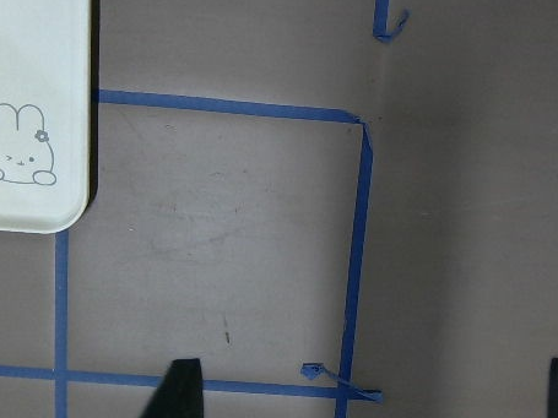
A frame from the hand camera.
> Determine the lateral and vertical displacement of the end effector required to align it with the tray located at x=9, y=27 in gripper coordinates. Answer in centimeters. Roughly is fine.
left 26 centimeters, up 13 centimeters
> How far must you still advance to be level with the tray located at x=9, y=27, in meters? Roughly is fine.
0.28 meters
